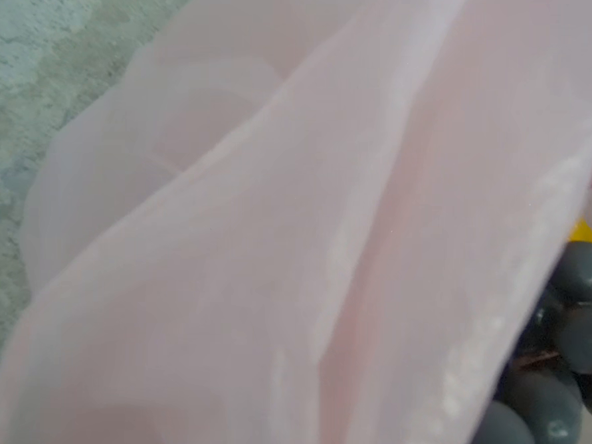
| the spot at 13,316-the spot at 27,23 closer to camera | the spot at 13,316 |
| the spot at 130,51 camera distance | 15 centimetres |
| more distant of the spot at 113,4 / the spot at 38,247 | the spot at 113,4 |
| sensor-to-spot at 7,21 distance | 14 centimetres |
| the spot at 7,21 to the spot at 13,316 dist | 8 centimetres |
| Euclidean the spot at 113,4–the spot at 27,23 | 3 centimetres |
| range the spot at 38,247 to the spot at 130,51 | 7 centimetres |
